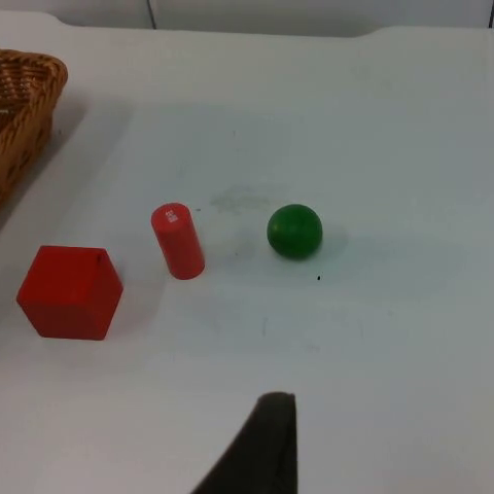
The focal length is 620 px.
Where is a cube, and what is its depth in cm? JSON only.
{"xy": [70, 291], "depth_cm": 42.8}
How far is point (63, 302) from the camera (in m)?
0.43
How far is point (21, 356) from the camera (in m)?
0.46
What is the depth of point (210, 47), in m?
0.72
